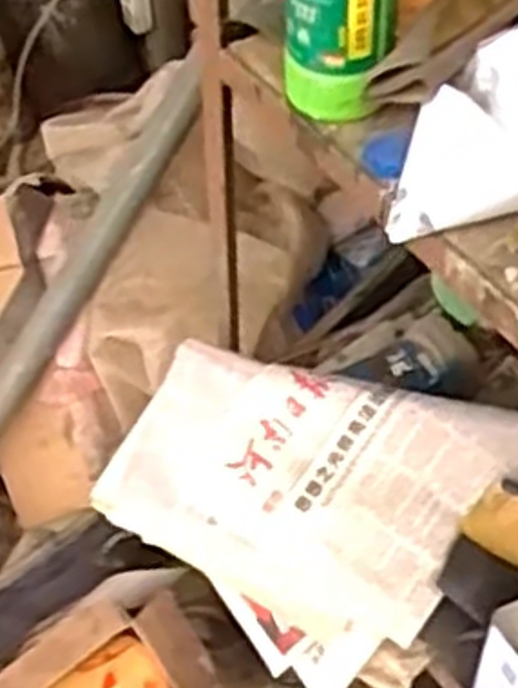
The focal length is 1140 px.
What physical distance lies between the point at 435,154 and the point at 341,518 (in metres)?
0.431

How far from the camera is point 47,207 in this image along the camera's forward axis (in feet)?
4.700

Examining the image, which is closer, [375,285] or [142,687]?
[142,687]

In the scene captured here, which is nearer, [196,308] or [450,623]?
[450,623]

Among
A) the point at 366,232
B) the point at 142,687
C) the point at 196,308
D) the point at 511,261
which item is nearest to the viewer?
the point at 511,261

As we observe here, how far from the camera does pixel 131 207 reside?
1404 millimetres

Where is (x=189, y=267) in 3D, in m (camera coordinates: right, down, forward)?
(-0.084, -0.090, 1.385)

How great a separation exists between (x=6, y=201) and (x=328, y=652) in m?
0.696

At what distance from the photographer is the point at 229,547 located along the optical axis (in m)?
1.098

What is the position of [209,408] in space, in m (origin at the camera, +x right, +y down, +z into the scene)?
(-0.049, 0.063, 1.121)

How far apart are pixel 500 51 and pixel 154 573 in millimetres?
820

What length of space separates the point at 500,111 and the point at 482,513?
1.461 feet

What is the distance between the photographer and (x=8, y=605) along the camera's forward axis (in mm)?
1348

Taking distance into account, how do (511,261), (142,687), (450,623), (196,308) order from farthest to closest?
(196,308) → (142,687) → (450,623) → (511,261)

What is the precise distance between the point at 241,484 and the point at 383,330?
0.312m

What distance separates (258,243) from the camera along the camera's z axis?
4.708 ft

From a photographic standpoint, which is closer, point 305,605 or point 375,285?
point 305,605

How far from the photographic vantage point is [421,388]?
1162 mm

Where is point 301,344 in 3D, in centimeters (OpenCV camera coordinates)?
(5.1, 0.2, 139.0)

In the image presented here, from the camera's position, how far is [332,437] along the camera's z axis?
110.9 centimetres

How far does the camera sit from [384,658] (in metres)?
1.064

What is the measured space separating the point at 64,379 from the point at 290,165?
0.393 metres

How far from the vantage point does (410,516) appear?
3.571 feet
